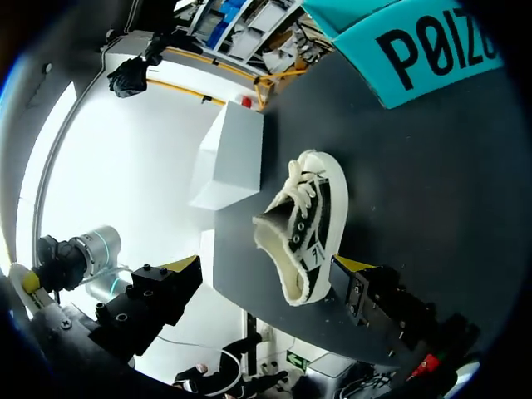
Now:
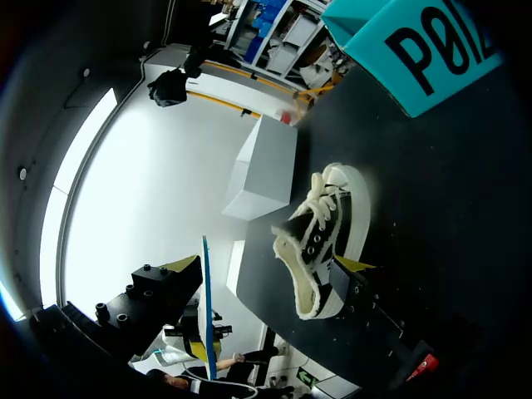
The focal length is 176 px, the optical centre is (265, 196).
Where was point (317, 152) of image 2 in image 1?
[287, 138]
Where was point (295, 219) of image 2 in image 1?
[275, 208]
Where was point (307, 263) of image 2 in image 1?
[294, 251]
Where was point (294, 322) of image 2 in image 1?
[283, 308]
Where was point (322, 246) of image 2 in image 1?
[306, 233]
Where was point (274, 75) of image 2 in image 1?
[236, 60]
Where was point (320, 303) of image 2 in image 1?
[309, 289]
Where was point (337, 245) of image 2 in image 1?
[320, 231]
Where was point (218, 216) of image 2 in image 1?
[182, 207]
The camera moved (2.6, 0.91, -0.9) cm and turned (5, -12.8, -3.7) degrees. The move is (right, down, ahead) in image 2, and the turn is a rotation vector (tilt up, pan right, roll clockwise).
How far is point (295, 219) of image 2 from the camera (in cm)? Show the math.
In image 1: (275, 208)
Lens distortion: small
With the camera's turn undone = (275, 208) rotated by (-5, 12.8, 3.7) degrees = (315, 226)
Parallax in x = 315 - 295 = 20 px
Pixels from centre = 315 - 265 = 50 px
Depth = (focal length · move right - pixels from centre · move ahead) / parallax = (176 · 2.6 - 50 · (-0.9)) / 20 = (457.6 - (-45)) / 20 = 502.6 / 20 = 25.1 cm
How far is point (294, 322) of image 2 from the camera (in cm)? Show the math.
In image 1: (283, 308)
Lens distortion: too large to triangulate
Depth by eye ≈ 30.3 cm
